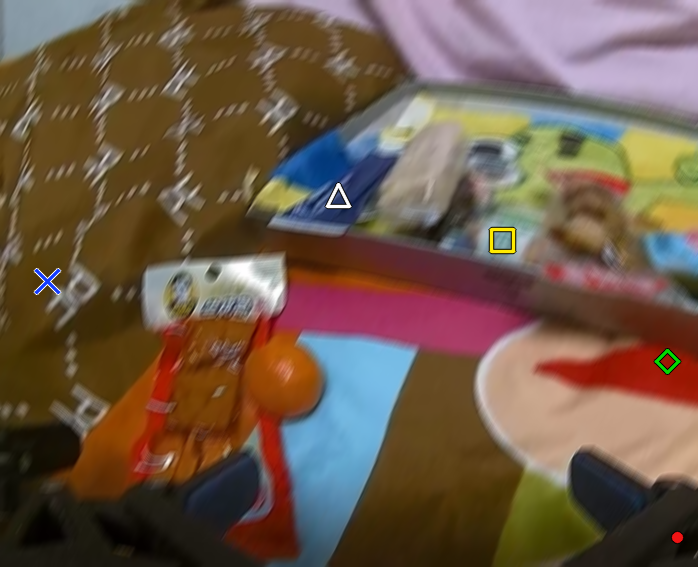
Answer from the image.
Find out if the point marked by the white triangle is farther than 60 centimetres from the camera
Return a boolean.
False
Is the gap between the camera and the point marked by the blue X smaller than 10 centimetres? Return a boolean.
False
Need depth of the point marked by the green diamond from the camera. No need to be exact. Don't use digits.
Nineteen centimetres.
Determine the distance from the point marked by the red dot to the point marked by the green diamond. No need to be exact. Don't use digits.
Sixteen centimetres.
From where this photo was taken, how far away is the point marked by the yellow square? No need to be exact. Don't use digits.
Twenty-three centimetres.
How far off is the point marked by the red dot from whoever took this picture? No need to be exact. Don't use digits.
Six centimetres.
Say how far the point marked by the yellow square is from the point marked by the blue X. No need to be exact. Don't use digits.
Twenty-six centimetres.
